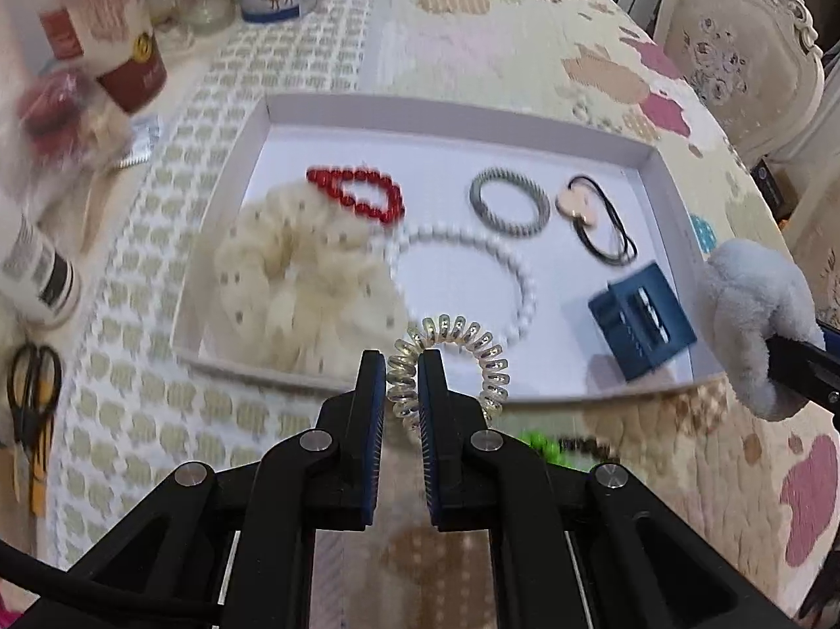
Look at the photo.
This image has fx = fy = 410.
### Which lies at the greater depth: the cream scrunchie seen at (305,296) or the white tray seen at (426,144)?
The white tray

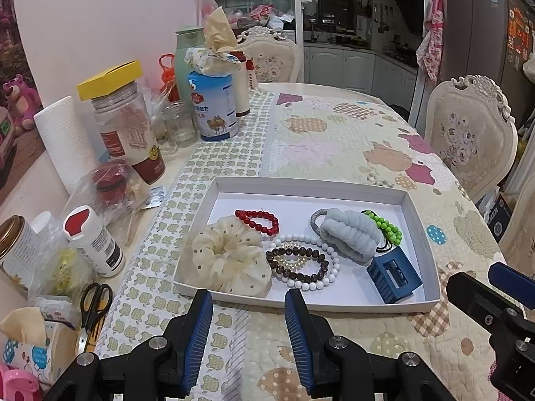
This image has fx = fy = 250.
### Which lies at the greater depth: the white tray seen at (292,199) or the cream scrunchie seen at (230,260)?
The white tray

